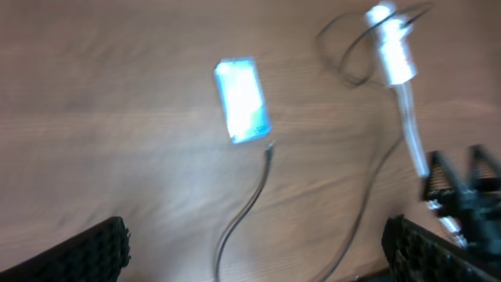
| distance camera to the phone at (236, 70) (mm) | 499 |
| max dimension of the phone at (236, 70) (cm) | 16.6 |
